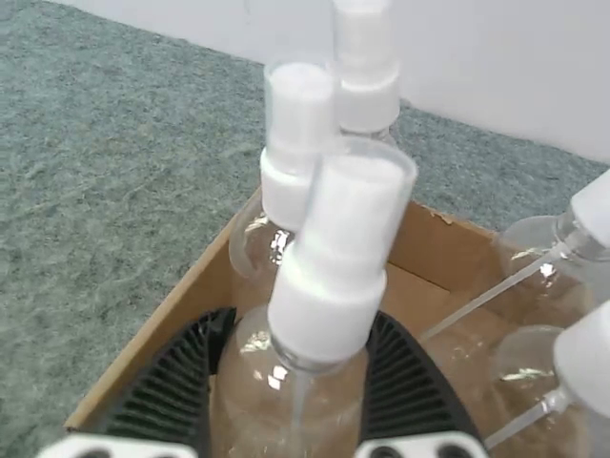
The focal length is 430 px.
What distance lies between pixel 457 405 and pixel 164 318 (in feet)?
0.415

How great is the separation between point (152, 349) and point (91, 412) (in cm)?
3.1

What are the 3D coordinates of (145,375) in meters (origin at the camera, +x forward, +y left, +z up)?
(0.097, 0.038, -0.033)

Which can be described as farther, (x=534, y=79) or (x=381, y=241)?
(x=534, y=79)

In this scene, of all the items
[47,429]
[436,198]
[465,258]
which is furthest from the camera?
[436,198]

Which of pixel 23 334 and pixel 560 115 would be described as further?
pixel 560 115

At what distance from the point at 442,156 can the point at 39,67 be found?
0.358 metres

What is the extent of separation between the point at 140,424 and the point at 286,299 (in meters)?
0.039

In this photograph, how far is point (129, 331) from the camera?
0.231 metres

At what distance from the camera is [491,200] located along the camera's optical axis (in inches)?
14.09

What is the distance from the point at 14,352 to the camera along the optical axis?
0.213 meters

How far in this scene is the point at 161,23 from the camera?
0.437 m

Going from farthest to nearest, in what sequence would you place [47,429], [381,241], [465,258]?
[465,258], [47,429], [381,241]

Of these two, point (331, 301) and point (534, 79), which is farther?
point (534, 79)

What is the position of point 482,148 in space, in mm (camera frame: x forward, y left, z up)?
(405, -159, 77)

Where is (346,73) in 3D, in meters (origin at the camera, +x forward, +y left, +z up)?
(0.159, -0.012, 0.058)

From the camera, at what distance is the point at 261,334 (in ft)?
0.383

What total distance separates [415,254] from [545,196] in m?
0.171

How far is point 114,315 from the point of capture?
9.27 inches

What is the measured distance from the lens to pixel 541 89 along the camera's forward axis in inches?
15.31

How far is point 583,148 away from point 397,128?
0.182 m

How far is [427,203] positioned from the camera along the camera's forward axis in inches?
13.58

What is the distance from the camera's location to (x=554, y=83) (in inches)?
15.05
